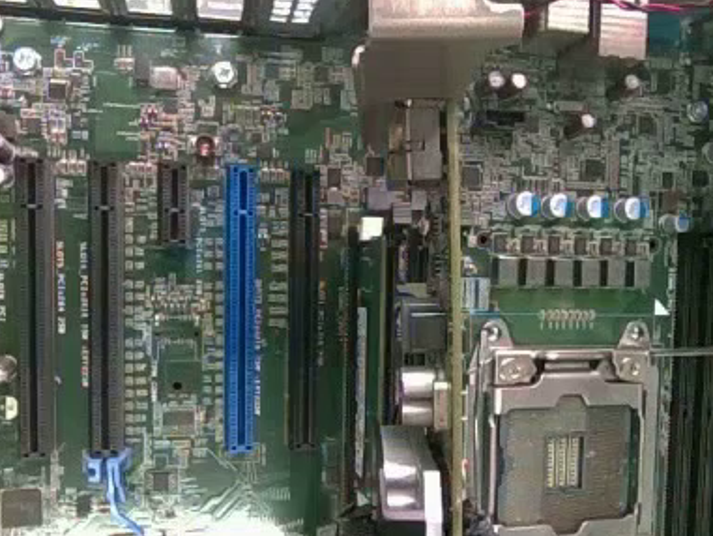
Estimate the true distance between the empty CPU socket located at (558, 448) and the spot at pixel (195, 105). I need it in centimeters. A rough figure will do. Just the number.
17
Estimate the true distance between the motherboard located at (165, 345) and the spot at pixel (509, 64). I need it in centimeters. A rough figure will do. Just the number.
15
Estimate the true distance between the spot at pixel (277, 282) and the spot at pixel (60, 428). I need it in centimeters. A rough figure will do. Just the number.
8
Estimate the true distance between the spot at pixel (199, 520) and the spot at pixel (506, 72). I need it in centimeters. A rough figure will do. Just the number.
18
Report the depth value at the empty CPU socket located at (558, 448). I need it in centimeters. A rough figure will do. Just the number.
25
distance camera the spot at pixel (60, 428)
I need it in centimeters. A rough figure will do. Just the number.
24
